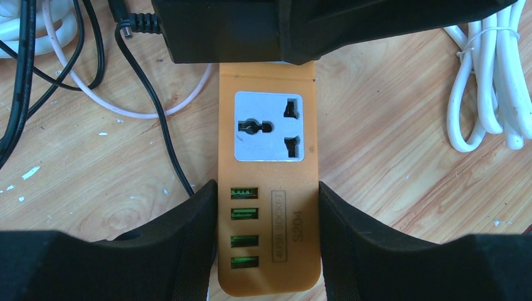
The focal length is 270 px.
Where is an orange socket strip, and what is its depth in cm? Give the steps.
Location: (268, 228)
Opposite edges: (218, 180), (317, 178)
Size in the image = √((317 - 218)² + (180 - 178)²) = 99 px
Real size ≈ 4.7 cm
Distance from the camera = focal length · real size / size in the image = 270 · 4.7 / 99 = 12.8 cm
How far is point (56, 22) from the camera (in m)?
0.14
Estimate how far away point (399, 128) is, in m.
0.18
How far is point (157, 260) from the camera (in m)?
0.06
